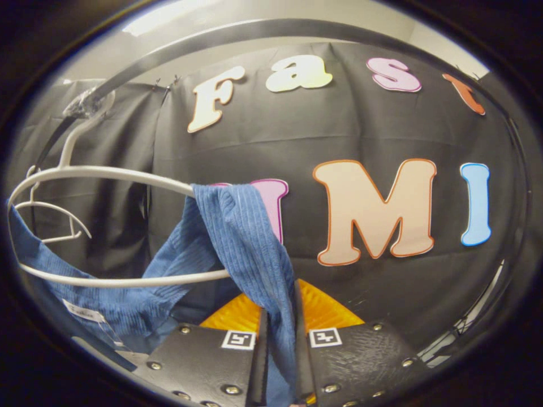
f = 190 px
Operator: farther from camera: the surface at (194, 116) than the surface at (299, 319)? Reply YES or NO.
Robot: YES
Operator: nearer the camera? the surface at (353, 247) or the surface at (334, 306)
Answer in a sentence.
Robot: Comparing how far the surface at (353, 247) and the surface at (334, 306) are from the camera, the nearer is the surface at (334, 306).
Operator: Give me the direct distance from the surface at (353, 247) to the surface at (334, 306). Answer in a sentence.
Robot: The straight-line distance between the surface at (353, 247) and the surface at (334, 306) is 375 mm.
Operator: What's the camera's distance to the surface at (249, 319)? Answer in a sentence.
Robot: Relative to the camera, the surface at (249, 319) sits at a depth of 82 mm.
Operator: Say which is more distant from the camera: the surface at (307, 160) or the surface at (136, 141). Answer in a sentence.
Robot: Between the surface at (307, 160) and the surface at (136, 141), the greater distance from the camera belongs to the surface at (136, 141).
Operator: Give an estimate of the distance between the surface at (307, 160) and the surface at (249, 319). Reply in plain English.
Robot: Straight-line distance, the surface at (307, 160) to the surface at (249, 319): 437 mm.
